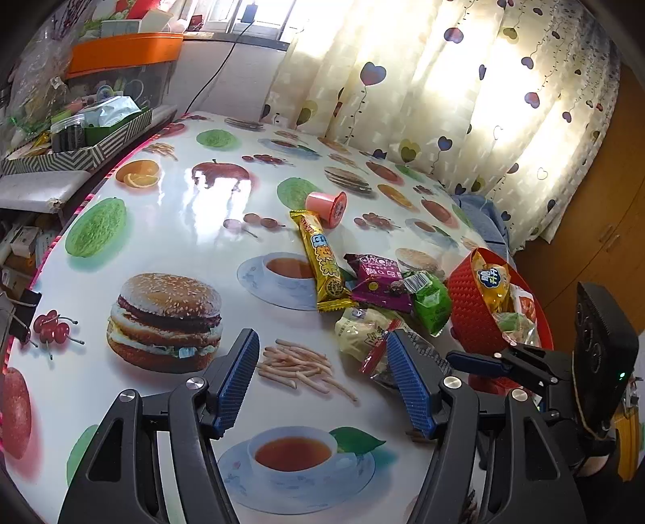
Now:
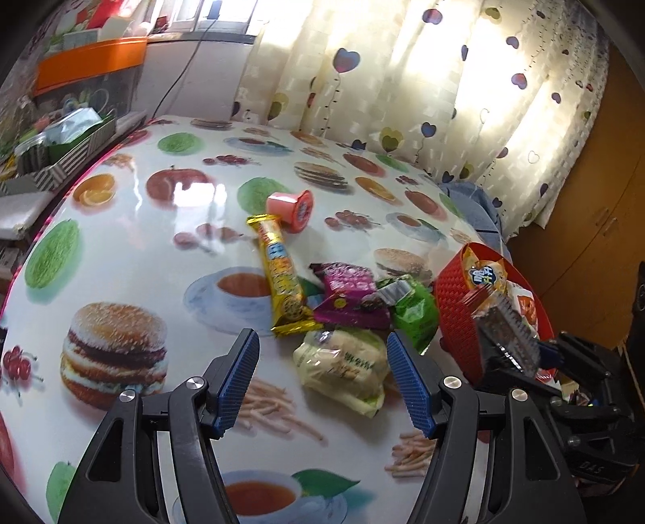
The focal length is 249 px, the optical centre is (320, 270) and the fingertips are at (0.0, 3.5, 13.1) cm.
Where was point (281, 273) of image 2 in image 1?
[324, 258]
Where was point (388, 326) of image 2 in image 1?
[410, 310]
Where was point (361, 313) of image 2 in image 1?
[389, 296]
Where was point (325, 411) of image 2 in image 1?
[360, 376]
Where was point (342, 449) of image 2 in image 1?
[373, 410]
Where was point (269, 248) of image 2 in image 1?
[312, 238]
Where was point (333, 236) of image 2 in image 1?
[361, 234]
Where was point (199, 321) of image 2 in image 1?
[251, 294]
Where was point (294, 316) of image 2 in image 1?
[336, 294]
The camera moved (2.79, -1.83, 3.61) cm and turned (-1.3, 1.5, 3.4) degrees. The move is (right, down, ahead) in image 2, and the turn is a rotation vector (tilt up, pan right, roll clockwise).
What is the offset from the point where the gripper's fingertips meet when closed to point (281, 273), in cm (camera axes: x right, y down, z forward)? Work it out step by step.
Match in image 1: (324, 258)
Lens distortion: small
Without the rotation = (324, 258) rotated by (1.3, -1.5, -3.4) degrees = (317, 252)
Parallax in x = 317 - 281 = 36 px
Pixels from centre = 317 - 320 = -3 px
Depth = (focal length * move right - pixels from centre * move ahead) / parallax = (249 * 2.79 - (-3) * 3.61) / 36 = (694.71 - (-10.83)) / 36 = 705.54 / 36 = 19.6 cm
Right of the camera = (x - centre x) * depth / focal length = (281 - 320) * 19.6 / 249 = -3.1 cm
Down from the camera = (y - centre y) * depth / focal length = (273 - 270) * 19.6 / 249 = 0.2 cm
From the fingertips = (right, down, depth) - fingertips = (-3.1, 0.2, 19.6) - (0.0, 3.5, 13.1) = (-3.1, -3.3, 6.5) cm
Would the fingertips close on that exact spot? no
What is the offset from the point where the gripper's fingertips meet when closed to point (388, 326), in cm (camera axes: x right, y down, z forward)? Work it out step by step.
Match in image 1: (410, 310)
Lens distortion: small
Without the rotation = (410, 310) rotated by (1.3, -1.5, -3.4) degrees = (404, 299)
Parallax in y = 299 - 326 = -27 px
Pixels from centre = 299 - 270 = 29 px
Depth = (focal length * move down - pixels from centre * move ahead) / parallax = (249 * (-1.83) - 29 * 3.61) / (-27) = (-455.67 - 104.69) / (-27) = -560.36 / (-27) = 20.8 cm
Right of the camera: about 6.0 cm
Down from the camera: about 4.9 cm
From the fingertips = (right, down, depth) - fingertips = (6.0, 4.9, 20.8) - (0.0, 3.5, 13.1) = (6.0, 1.4, 7.7) cm
Would the fingertips close on that exact spot? no
